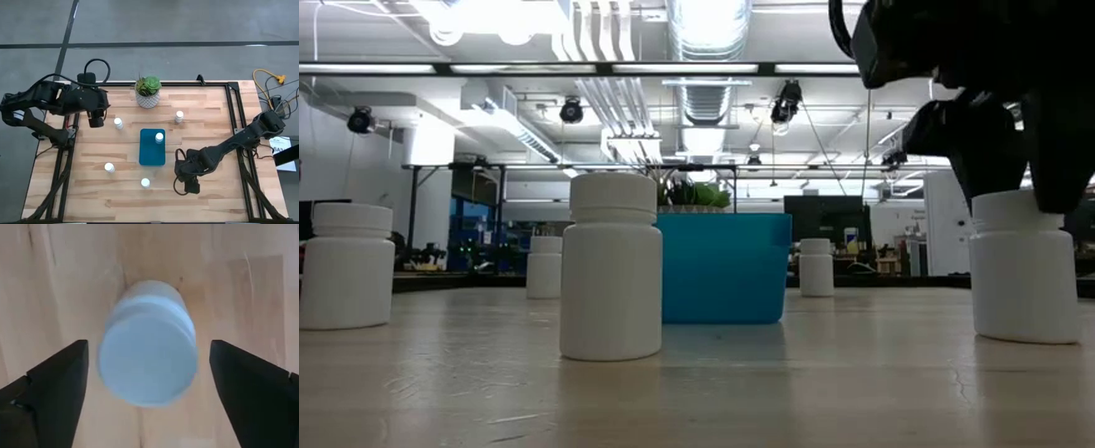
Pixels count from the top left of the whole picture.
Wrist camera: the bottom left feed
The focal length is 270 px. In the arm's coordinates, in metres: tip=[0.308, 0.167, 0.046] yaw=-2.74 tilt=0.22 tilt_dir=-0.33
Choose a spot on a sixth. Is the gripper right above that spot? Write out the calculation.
Sixth: pixel (146, 343)
Spot straight below the gripper: (155, 355)
Offset right in the image: about -0.002 m
Offset up in the image: about 0.010 m
Image right, in the arm's axes = (cos(yaw), sin(yaw)) = (cos(-2.74), sin(-2.74)) = (-0.920, -0.391)
Image up, in the arm's axes = (-sin(yaw), cos(yaw)) = (0.391, -0.920)
Move = offset right * image right + offset up * image up = -0.002 * (-0.920, -0.391) + 0.010 * (0.391, -0.920) = (0.006, -0.008) m
Target = tip + move = (0.308, 0.167) + (0.006, -0.008) = (0.314, 0.159) m
Distance to move = sqrt(0.006^2 + (-0.008)^2) = 0.010 m
Lined up (within 0.02 m)? 0.010 < 0.02, so yes
